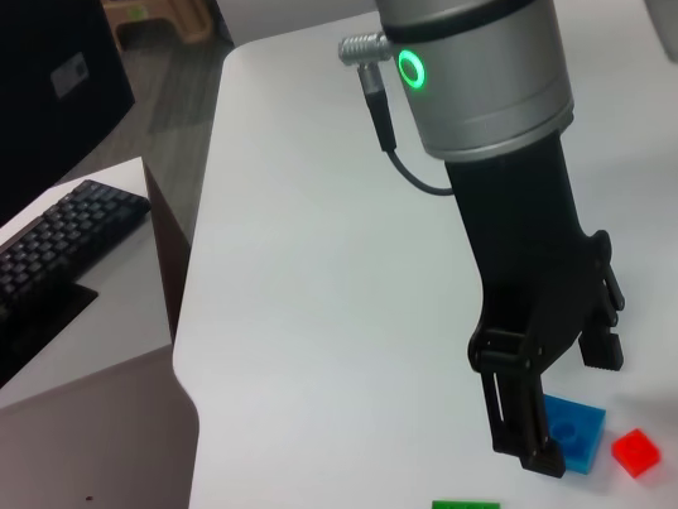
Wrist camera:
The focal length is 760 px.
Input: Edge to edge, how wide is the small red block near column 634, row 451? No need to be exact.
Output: I'd put it at 2 cm.
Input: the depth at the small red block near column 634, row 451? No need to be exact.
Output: Around 35 cm.
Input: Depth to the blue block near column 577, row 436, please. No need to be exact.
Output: About 36 cm from the camera.
